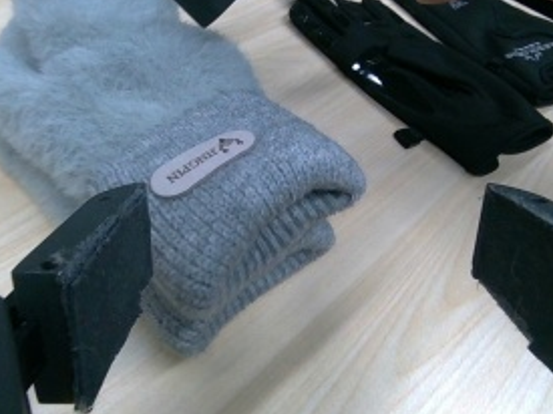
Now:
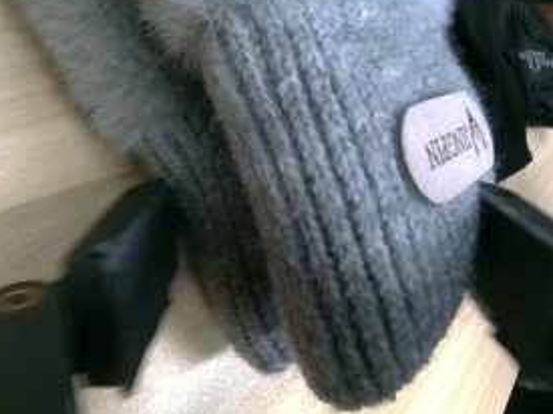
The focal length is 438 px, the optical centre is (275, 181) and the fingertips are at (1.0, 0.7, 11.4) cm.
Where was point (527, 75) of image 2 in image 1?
[527, 66]
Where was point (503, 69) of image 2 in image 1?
[488, 77]
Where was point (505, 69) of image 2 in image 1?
[491, 76]
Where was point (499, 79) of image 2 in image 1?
[483, 86]
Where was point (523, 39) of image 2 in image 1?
[506, 44]
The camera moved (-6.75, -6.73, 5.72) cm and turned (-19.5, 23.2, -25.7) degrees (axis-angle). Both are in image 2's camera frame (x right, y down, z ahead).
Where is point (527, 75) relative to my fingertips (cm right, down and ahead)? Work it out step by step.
In image 1: (527, 66)
Lens distortion: small
Without the rotation = (527, 66) rotated by (19.5, -23.2, 25.7) degrees = (399, 6)
Parallax in x = 399 - 527 = -128 px
Pixels from centre = 399 - 275 = 124 px
Depth = (focal length * move right - pixels from centre * move ahead) / parallax = (438 * (-6.75) - 124 * 5.72) / (-128) = (-2956.5 - 709.28) / (-128) = -3665.78 / (-128) = 28.6 cm
Right of the camera: about 16.6 cm
Down from the camera: about -7.0 cm
Offset = (right, down, depth) - fingertips = (16.6, -7.0, 28.6) - (1.0, 0.7, 11.4) = (15.6, -7.7, 17.2) cm
Would closing now pinch that exact spot? no
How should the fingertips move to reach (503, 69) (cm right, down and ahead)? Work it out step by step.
In image 1: (488, 77)
Lens distortion: small
Without the rotation = (488, 77) rotated by (19.5, -23.2, 25.7) degrees = (367, -3)
Parallax in x = 367 - 503 = -136 px
Pixels from centre = 367 - 275 = 92 px
Depth = (focal length * move right - pixels from centre * move ahead) / parallax = (438 * (-6.75) - 92 * 5.72) / (-136) = (-2956.5 - 526.24) / (-136) = -3482.74 / (-136) = 25.6 cm
Right of the camera = (x - centre x) * depth / focal length = (503 - 275) * 25.6 / 438 = 13.3 cm
Down from the camera = (y - centre y) * depth / focal length = (69 - 181) * 25.6 / 438 = -6.5 cm
Offset = (right, down, depth) - fingertips = (13.3, -6.5, 25.6) - (1.0, 0.7, 11.4) = (12.3, -7.2, 14.2) cm
Would closing now pinch that exact spot? no
